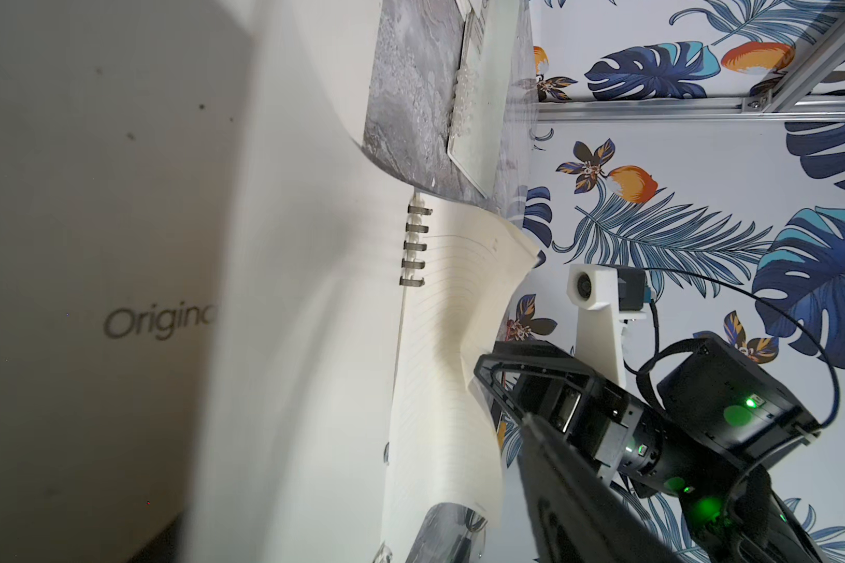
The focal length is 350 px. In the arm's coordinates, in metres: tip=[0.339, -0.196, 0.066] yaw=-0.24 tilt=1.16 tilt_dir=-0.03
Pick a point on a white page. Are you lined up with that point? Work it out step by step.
White page: at (288, 486)
Going straight down, the gripper lands at: (265, 385)
Gap right in the picture ≈ 0.005 m
Gap up in the picture ≈ -0.045 m
Picture right, in the arm's axes = (cos(yaw), sin(yaw)) = (cos(-0.24), sin(-0.24)) = (0.971, -0.238)
Picture up, in the arm's axes = (-sin(yaw), cos(yaw)) = (0.238, 0.971)
Move = gap right × picture right + gap up × picture up = 0.005 × (0.971, -0.238) + (-0.045) × (0.238, 0.971) = (-0.006, -0.045) m
Goal = tip + move = (0.339, -0.196) + (-0.006, -0.045) = (0.333, -0.241) m
Distance to move = √((-0.006)² + (-0.045)²) = 0.045 m
Lined up (within 0.02 m)? 0.045 ≥ 0.02, so no
